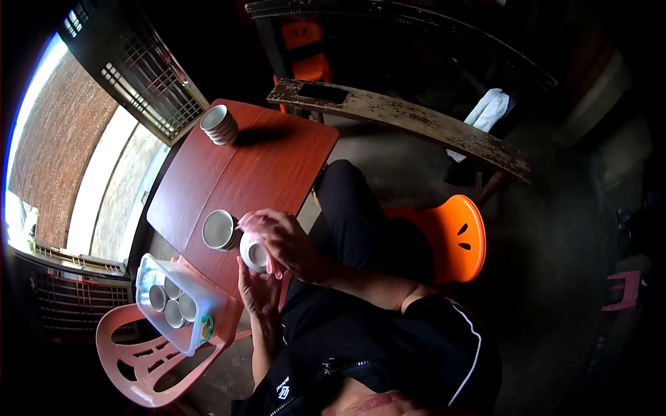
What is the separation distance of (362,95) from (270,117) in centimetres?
34.1

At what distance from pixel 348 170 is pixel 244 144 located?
0.368 meters

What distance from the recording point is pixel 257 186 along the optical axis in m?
0.604

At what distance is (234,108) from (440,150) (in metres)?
1.120

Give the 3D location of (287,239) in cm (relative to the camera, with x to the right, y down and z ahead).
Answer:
(-7.1, 5.0, 32.3)

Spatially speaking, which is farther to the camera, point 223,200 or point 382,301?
point 223,200

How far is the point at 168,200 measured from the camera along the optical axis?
61.9cm

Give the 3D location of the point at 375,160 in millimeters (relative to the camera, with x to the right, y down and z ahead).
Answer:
(254, -274, 1233)

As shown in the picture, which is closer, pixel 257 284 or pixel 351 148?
pixel 257 284

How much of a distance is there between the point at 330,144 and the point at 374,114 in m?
0.206

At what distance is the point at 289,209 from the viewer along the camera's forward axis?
1.907 ft

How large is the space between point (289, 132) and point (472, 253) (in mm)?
688

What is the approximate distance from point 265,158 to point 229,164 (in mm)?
132

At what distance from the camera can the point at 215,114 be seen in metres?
0.543

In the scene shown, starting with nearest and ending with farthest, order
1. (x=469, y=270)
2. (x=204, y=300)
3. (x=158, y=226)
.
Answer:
(x=204, y=300), (x=469, y=270), (x=158, y=226)

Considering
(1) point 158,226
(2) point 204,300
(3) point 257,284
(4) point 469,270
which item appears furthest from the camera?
(1) point 158,226

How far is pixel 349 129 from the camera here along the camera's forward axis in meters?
1.286

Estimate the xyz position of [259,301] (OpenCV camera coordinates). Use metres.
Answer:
(-0.132, 0.170, 0.340)

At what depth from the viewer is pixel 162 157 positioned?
1216 mm

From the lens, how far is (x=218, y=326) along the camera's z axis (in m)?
0.577

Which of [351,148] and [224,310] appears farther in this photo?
[351,148]

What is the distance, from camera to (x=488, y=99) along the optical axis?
538 mm

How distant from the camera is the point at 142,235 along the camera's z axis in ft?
3.694
